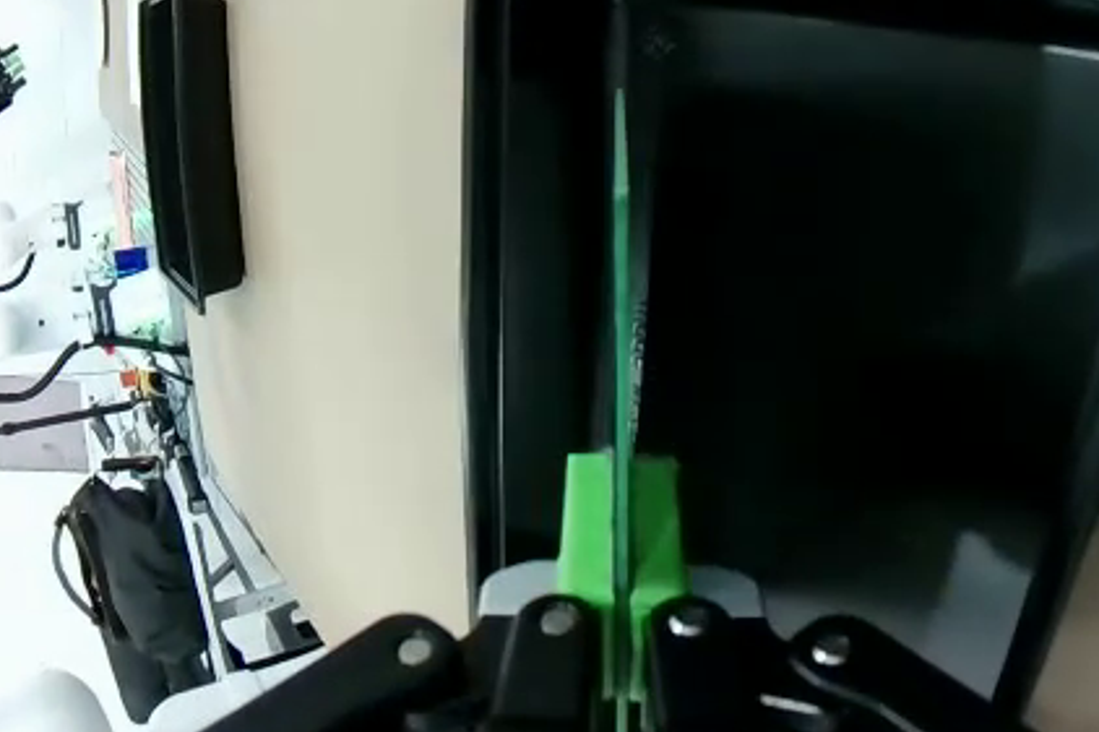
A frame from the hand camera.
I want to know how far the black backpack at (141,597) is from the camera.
Around 164.5 centimetres.
